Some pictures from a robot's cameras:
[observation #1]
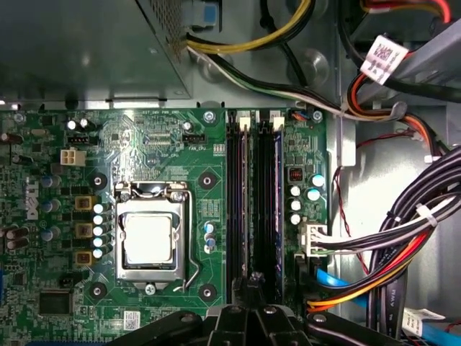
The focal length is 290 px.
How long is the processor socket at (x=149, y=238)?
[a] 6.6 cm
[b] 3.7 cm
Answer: a
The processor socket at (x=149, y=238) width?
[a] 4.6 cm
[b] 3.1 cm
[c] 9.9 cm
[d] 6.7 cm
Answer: a
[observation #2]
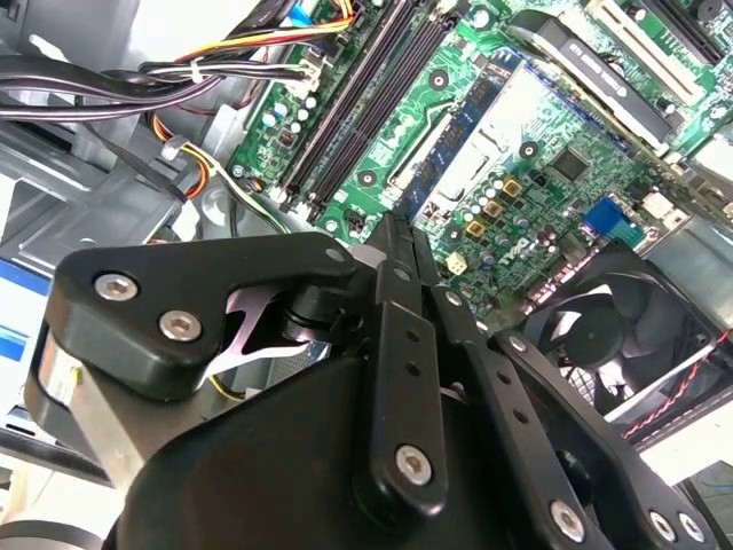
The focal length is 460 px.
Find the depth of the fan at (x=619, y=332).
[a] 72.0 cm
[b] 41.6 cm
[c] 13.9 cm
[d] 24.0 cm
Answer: d
